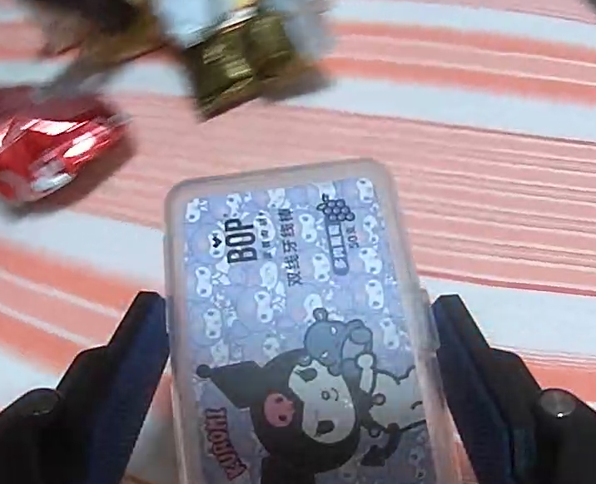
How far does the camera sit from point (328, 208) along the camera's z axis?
0.127 m

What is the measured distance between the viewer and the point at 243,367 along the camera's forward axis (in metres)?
0.111

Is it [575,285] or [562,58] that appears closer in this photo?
[575,285]

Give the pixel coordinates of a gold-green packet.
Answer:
(257, 55)

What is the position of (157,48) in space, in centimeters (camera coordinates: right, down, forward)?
(-7.9, -10.5, 26.0)

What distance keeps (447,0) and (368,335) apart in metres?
0.226

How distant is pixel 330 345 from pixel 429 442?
0.104 feet

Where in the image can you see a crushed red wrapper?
(40,143)

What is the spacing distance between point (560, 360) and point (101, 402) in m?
0.150

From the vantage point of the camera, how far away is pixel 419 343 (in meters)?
0.112

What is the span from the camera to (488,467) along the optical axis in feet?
0.260

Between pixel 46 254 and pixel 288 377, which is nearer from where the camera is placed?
pixel 288 377

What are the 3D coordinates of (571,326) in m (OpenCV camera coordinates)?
(0.099, 0.034, 0.166)

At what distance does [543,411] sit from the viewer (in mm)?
75

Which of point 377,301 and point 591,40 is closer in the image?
point 377,301

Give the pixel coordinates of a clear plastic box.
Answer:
(306, 355)

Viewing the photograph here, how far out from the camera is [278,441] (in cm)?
10.5

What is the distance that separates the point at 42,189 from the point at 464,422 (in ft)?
0.648

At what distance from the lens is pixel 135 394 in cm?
9.5

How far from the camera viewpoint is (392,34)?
0.818 feet
